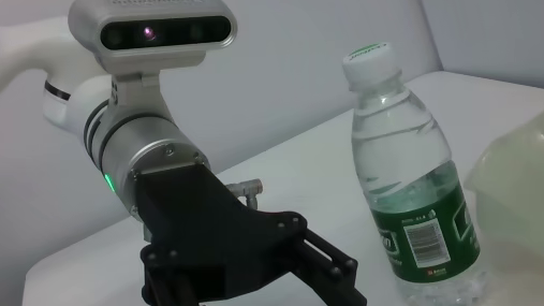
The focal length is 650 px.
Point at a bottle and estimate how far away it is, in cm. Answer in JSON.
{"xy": [400, 149], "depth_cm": 38.8}
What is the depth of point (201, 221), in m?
0.317
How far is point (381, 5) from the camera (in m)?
0.858
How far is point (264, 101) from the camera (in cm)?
86.2
